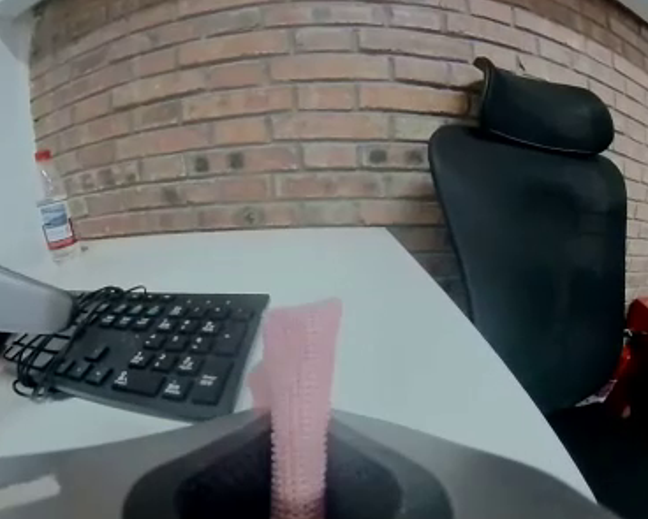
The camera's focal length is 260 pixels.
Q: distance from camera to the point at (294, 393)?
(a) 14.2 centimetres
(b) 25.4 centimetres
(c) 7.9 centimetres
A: c
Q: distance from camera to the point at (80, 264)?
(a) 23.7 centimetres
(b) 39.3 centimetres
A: b
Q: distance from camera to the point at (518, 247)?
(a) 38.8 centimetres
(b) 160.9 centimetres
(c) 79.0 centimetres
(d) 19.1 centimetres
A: a
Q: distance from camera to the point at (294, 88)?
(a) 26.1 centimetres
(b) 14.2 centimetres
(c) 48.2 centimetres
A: c
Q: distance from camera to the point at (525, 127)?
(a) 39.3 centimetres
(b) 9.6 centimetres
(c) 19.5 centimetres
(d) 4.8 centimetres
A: a
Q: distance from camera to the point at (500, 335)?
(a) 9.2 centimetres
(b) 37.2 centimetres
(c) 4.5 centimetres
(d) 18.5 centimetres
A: b
